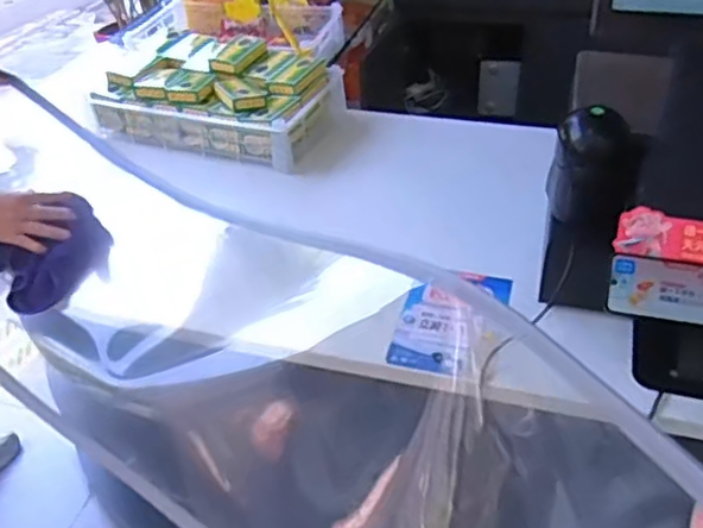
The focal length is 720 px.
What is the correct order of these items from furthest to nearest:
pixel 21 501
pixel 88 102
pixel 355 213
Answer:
pixel 21 501 > pixel 88 102 > pixel 355 213

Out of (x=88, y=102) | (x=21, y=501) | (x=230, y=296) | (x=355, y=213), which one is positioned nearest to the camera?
(x=230, y=296)

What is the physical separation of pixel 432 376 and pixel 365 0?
1.74 m

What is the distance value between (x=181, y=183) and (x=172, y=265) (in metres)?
0.26

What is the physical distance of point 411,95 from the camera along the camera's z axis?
263.5 cm

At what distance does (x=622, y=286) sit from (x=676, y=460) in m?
0.34

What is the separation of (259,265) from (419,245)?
0.884 feet

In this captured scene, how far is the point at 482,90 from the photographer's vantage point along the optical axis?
253.2 centimetres

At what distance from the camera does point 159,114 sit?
4.643 feet

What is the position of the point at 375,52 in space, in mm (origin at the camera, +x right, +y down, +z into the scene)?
(84, -728, 2484)

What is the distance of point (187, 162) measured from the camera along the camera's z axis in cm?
144.6

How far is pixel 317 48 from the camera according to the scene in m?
1.80

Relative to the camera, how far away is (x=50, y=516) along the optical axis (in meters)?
1.87

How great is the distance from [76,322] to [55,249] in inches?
4.60

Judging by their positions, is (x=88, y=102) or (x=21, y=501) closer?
(x=88, y=102)

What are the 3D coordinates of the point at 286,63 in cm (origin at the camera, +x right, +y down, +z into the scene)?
(-13.3, -41.2, 148.1)

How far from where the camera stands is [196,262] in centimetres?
126.4

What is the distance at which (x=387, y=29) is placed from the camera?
2455 mm

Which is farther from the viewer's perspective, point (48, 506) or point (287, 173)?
point (48, 506)

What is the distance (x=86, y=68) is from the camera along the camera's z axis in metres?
1.57

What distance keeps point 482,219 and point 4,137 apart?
1.05m

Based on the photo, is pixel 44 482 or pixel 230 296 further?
pixel 44 482

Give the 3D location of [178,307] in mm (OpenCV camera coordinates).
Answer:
(-290, 73, 1210)
